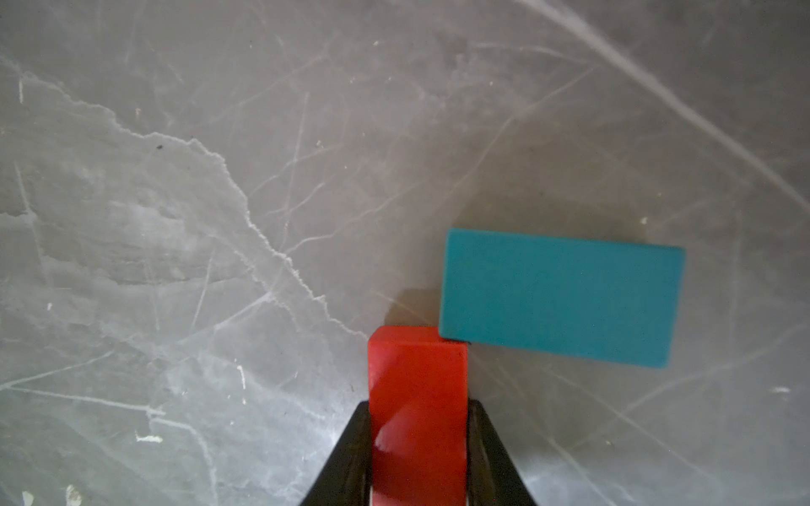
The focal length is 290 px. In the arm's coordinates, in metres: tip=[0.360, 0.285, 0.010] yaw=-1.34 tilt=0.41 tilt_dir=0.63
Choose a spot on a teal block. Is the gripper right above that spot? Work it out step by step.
Teal block: pixel (562, 297)
Spot straight below the gripper: (415, 417)
Gap right in the picture: about 0.040 m
Gap up in the picture: about 0.042 m
Picture right, in the arm's axes = (cos(yaw), sin(yaw)) = (cos(-1.34), sin(-1.34)) = (0.229, -0.973)
Picture up, in the arm's axes = (-sin(yaw), cos(yaw)) = (0.973, 0.229)
Move = gap right * picture right + gap up * picture up = 0.040 * (0.229, -0.973) + 0.042 * (0.973, 0.229) = (0.050, -0.029) m
New position = tip + move = (0.360, 0.285) + (0.050, -0.029) = (0.410, 0.256) m
Distance to move = sqrt(0.050^2 + (-0.029)^2) = 0.058 m
Lined up (within 0.02 m)? 0.058 >= 0.02, so no
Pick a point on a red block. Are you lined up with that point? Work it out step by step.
Red block: pixel (417, 371)
Spot straight below the gripper: (415, 417)
Gap right in the picture: about 0.003 m
Gap up in the picture: about 0.022 m
Picture right, in the arm's axes = (cos(yaw), sin(yaw)) = (cos(-1.34), sin(-1.34)) = (0.229, -0.973)
Picture up, in the arm's axes = (-sin(yaw), cos(yaw)) = (0.973, 0.229)
Move = gap right * picture right + gap up * picture up = 0.003 * (0.229, -0.973) + 0.022 * (0.973, 0.229) = (0.022, 0.002) m
New position = tip + move = (0.360, 0.285) + (0.022, 0.002) = (0.382, 0.287) m
Distance to move = sqrt(0.022^2 + 0.002^2) = 0.022 m
Lined up (within 0.02 m)? 0.022 >= 0.02, so no
